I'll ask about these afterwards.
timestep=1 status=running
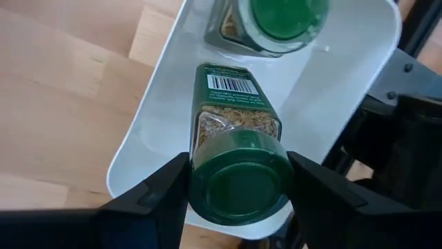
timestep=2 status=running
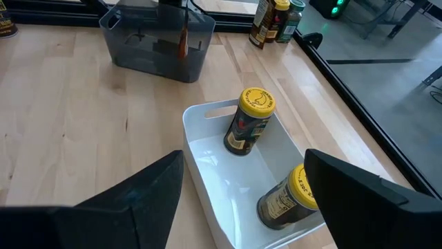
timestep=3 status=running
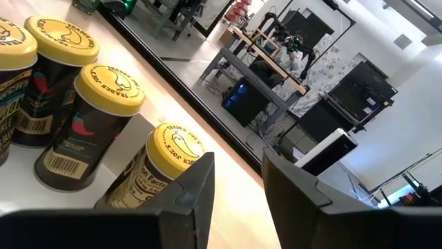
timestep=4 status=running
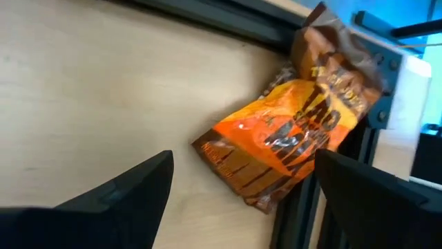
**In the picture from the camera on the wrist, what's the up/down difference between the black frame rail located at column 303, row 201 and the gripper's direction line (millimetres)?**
61 mm down

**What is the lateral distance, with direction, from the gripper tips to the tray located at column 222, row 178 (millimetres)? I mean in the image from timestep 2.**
6 mm left

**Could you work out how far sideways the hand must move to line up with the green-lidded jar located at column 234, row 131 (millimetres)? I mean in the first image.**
4 mm left

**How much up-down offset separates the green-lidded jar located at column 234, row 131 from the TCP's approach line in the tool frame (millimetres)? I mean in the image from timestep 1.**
19 mm up

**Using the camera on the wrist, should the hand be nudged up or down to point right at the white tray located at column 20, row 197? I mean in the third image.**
down

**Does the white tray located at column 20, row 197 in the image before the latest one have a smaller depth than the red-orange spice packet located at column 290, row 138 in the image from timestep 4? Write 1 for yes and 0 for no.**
0

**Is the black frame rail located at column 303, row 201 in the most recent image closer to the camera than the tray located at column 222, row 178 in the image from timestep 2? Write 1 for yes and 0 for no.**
1

